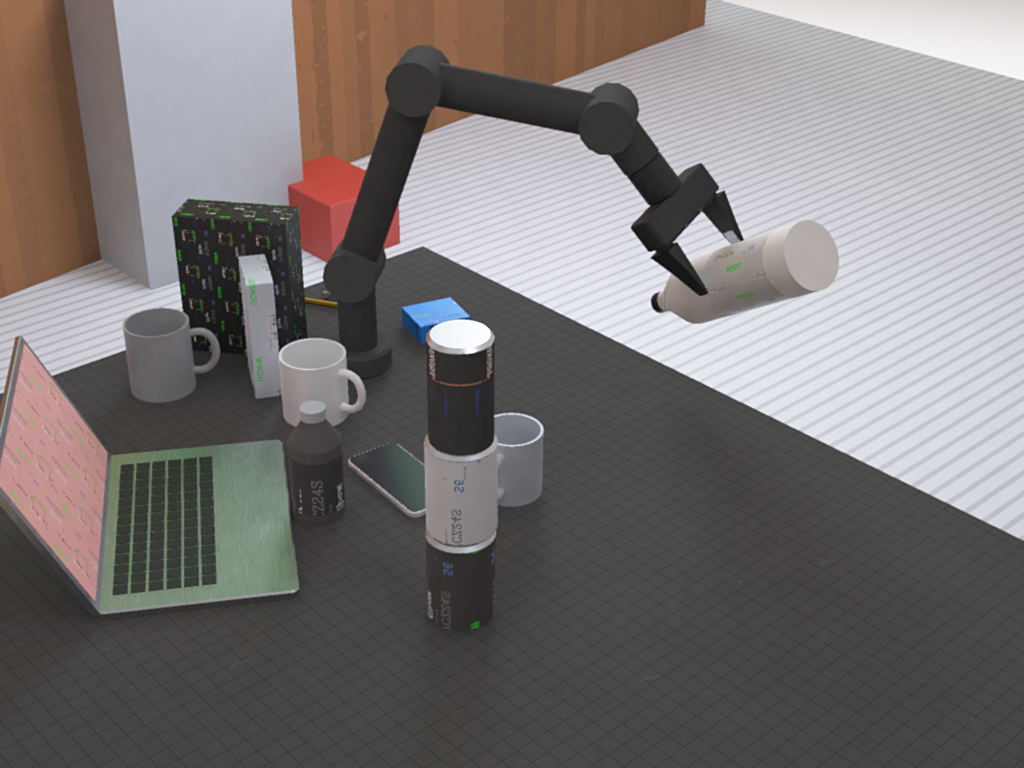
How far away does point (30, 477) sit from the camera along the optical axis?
60.55 inches

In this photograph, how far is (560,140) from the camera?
18.130 feet

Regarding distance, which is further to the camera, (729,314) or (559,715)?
(729,314)

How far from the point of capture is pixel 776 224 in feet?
15.890

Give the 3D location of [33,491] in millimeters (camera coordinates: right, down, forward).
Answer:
(-504, 113, 1528)

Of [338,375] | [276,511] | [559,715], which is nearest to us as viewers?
[559,715]

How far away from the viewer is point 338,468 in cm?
168.3

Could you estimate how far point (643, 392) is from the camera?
1984mm

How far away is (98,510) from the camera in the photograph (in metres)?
1.679

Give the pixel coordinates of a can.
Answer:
[460,387]

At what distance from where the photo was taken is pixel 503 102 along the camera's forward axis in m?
1.802

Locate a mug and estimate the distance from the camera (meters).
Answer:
(163, 354), 1.917 meters

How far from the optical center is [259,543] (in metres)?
1.653

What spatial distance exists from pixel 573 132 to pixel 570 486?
444mm

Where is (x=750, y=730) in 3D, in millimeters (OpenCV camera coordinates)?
(232, 337, 1413)

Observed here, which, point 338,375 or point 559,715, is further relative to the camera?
point 338,375

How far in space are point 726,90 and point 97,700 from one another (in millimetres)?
5045

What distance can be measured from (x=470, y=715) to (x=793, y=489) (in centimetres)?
55.9

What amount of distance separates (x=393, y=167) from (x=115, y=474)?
1.703ft
